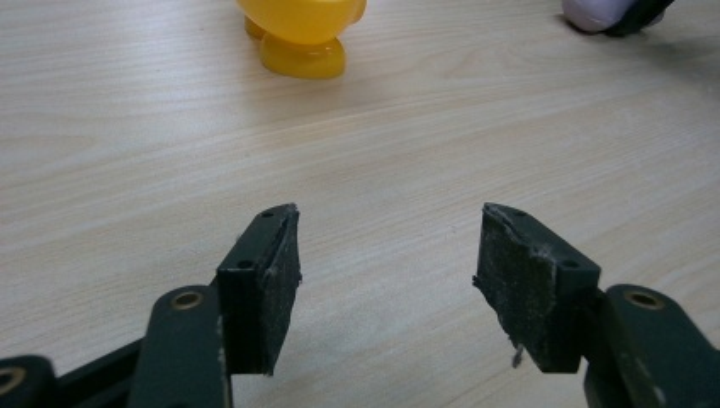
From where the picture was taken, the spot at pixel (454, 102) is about two hundred thirty-six millimetres away.
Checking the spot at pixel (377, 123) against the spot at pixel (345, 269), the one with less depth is the spot at pixel (345, 269).
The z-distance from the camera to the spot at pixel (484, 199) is one hundred eighty-five millimetres.
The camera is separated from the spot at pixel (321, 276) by one hundred forty-three millimetres.
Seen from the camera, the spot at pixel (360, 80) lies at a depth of two hundred thirty-three millimetres.
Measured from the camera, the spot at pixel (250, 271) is sixty-nine millimetres away.
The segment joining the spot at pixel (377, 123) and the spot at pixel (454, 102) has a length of sixty millimetres.
